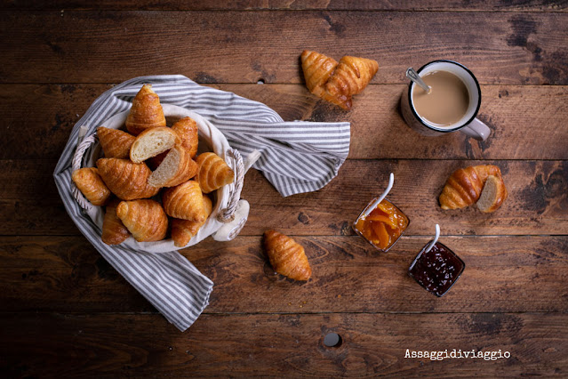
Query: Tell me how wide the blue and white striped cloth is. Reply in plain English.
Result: 0.385 m or so.
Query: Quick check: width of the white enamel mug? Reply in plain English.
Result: Best guess: 0.129 m.
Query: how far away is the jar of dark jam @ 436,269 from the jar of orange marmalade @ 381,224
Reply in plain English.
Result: 0.102 m
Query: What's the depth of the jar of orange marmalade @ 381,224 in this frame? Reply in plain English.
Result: Its depth is about 0.766 m.
